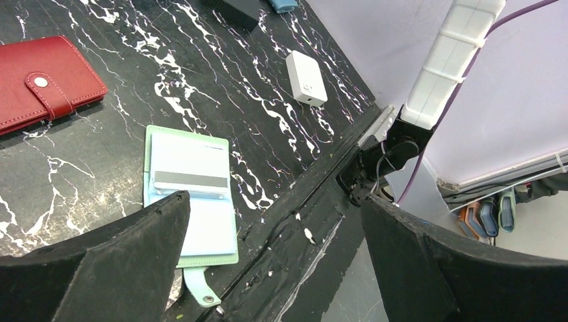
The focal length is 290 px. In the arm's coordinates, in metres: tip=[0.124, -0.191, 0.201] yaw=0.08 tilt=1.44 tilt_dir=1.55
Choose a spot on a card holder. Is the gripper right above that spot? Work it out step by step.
Card holder: at (207, 229)
Going straight down, the gripper lands at: (153, 260)
Offset right in the image: about 0.047 m
Offset up in the image: about 0.038 m
Image right, in the arm's axes = (cos(yaw), sin(yaw)) = (cos(0.08), sin(0.08)) = (0.997, 0.080)
Image up, in the arm's axes = (-sin(yaw), cos(yaw)) = (-0.080, 0.997)
Move = offset right * image right + offset up * image up = 0.047 * (0.997, 0.080) + 0.038 * (-0.080, 0.997) = (0.044, 0.042) m
New position = tip + move = (0.124, -0.191) + (0.044, 0.042) = (0.168, -0.149) m
Distance to move = sqrt(0.044^2 + 0.042^2) = 0.061 m
Lined up (within 0.02 m)? 0.061 >= 0.02, so no
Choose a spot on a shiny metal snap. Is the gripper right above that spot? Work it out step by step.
Shiny metal snap: at (42, 82)
Going straight down, the gripper lands at: (153, 260)
Offset right in the image: about -0.137 m
Offset up in the image: about 0.135 m
Image right, in the arm's axes = (cos(yaw), sin(yaw)) = (cos(0.08), sin(0.08)) = (0.997, 0.080)
Image up, in the arm's axes = (-sin(yaw), cos(yaw)) = (-0.080, 0.997)
Move = offset right * image right + offset up * image up = -0.137 * (0.997, 0.080) + 0.135 * (-0.080, 0.997) = (-0.147, 0.124) m
New position = tip + move = (0.124, -0.191) + (-0.147, 0.124) = (-0.023, -0.067) m
Distance to move = sqrt((-0.147)^2 + 0.124^2) = 0.192 m
Lined up (within 0.02 m)? 0.192 >= 0.02, so no
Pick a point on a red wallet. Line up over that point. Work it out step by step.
Red wallet: at (27, 60)
Going straight down, the gripper lands at: (153, 260)
Offset right in the image: about -0.155 m
Offset up in the image: about 0.154 m
Image right, in the arm's axes = (cos(yaw), sin(yaw)) = (cos(0.08), sin(0.08)) = (0.997, 0.080)
Image up, in the arm's axes = (-sin(yaw), cos(yaw)) = (-0.080, 0.997)
Move = offset right * image right + offset up * image up = -0.155 * (0.997, 0.080) + 0.154 * (-0.080, 0.997) = (-0.167, 0.141) m
New position = tip + move = (0.124, -0.191) + (-0.167, 0.141) = (-0.043, -0.050) m
Distance to move = sqrt((-0.167)^2 + 0.141^2) = 0.219 m
Already lined up (within 0.02 m)? 0.219 >= 0.02, so no
